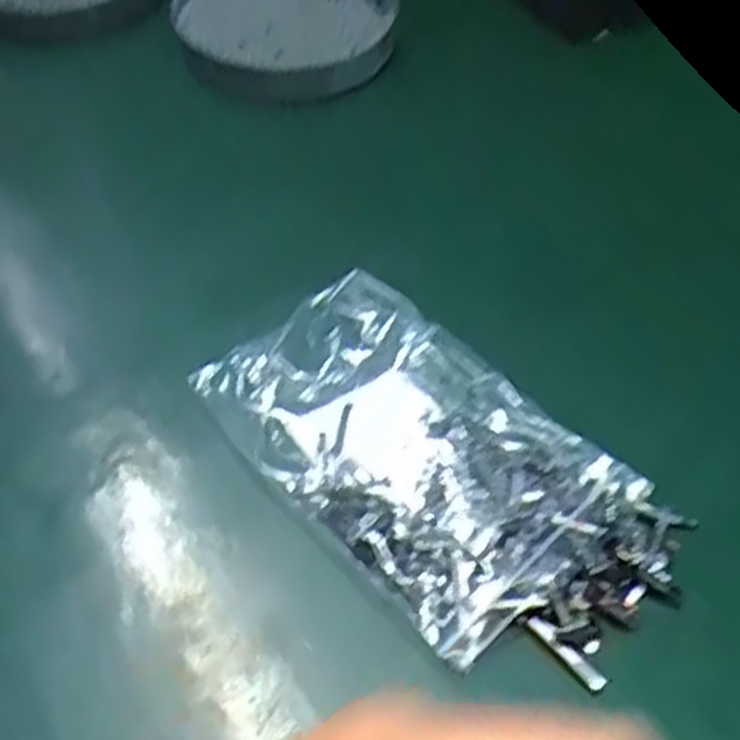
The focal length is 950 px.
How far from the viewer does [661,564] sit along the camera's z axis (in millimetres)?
306

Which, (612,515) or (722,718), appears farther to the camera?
(612,515)

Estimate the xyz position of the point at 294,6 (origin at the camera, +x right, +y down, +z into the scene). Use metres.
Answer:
(-0.041, -0.196, 0.517)

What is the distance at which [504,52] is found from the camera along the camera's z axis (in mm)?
523

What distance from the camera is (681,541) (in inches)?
12.36

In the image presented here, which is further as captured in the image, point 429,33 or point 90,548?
point 429,33

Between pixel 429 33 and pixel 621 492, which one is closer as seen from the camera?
pixel 621 492

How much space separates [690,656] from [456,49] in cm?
34.2

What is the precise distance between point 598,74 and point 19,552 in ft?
1.34

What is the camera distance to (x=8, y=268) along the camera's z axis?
98.7cm

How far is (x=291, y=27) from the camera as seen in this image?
51.2 centimetres

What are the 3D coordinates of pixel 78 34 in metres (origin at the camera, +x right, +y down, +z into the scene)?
(-0.157, -0.180, 0.512)

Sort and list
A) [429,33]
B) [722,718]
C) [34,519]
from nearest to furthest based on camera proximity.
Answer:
[722,718] → [34,519] → [429,33]

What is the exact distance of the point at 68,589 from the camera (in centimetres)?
29.9

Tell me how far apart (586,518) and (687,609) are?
0.135 feet

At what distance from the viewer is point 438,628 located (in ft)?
0.93

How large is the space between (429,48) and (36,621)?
1.154 ft

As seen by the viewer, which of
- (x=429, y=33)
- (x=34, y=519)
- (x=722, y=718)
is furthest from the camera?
(x=429, y=33)

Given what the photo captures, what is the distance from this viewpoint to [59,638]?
28.9 cm

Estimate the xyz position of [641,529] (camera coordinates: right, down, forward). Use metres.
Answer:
(0.089, 0.052, 0.314)

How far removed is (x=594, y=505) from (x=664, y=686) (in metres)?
0.06

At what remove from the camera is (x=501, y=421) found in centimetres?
32.6

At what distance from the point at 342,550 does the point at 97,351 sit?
90.2 cm
